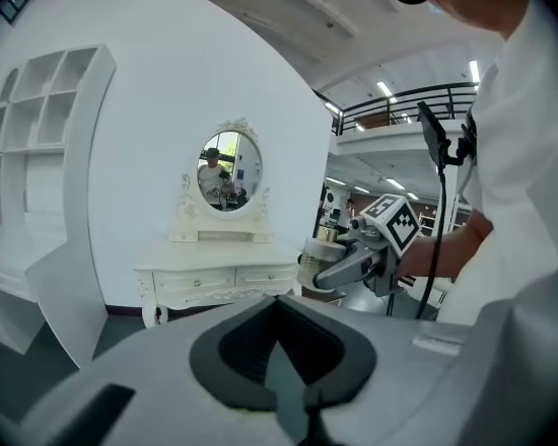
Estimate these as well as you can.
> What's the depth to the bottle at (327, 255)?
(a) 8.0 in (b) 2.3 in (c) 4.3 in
(a)
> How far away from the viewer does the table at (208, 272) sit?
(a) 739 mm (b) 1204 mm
(a)
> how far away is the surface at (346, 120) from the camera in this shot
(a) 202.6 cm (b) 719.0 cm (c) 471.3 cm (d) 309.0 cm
(d)
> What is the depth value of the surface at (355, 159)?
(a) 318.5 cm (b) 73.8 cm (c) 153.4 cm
(a)
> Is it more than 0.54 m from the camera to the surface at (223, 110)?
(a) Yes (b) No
(a)
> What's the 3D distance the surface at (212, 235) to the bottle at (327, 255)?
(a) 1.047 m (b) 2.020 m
(a)
